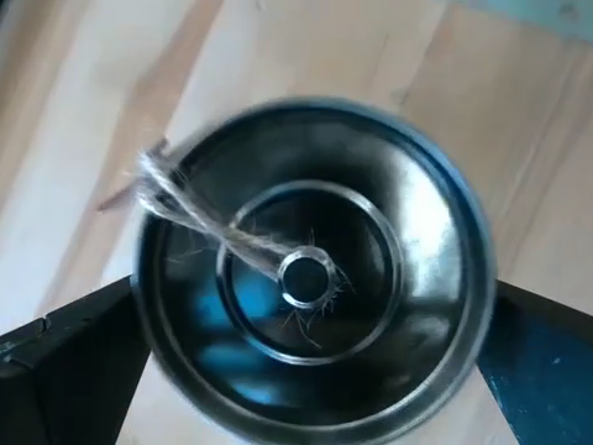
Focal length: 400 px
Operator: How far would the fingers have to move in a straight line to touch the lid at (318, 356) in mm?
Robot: 21 millimetres
